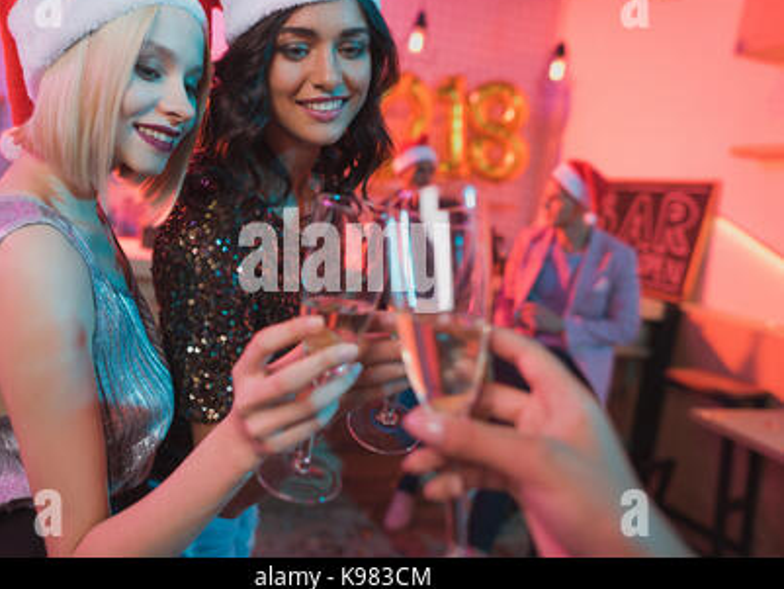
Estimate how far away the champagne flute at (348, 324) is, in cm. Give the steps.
Opposite edges: (359, 197), (297, 502)
Real span ~ 34.3 cm
Apparent span = sqrt((359 - 297)**2 + (502 - 197)**2) = 311 px
Focal length ~ 560 px
Distance = focal length * real span / apparent span = 560 * 34.3 / 311 = 61.8 cm
